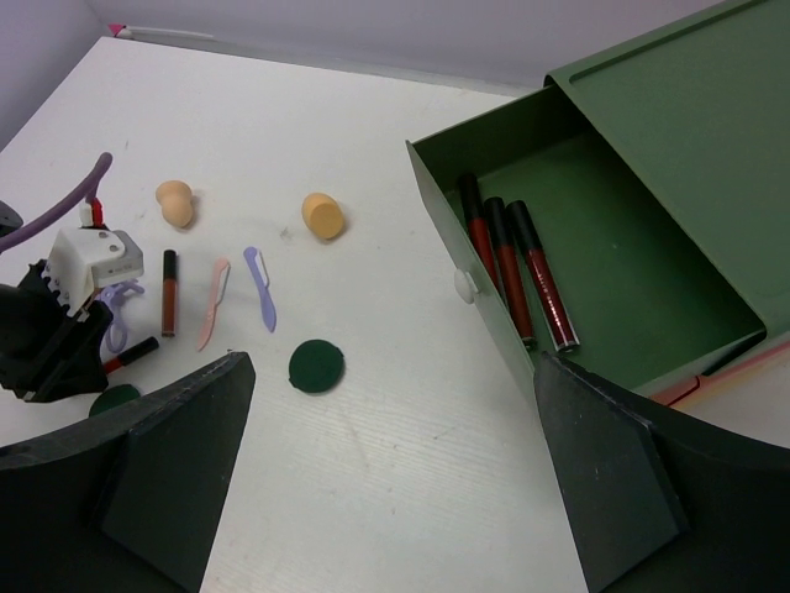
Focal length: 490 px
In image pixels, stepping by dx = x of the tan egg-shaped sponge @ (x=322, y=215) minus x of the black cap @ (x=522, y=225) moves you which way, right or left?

Left.

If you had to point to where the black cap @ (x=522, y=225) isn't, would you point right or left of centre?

Left.

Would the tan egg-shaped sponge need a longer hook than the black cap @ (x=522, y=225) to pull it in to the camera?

Yes.

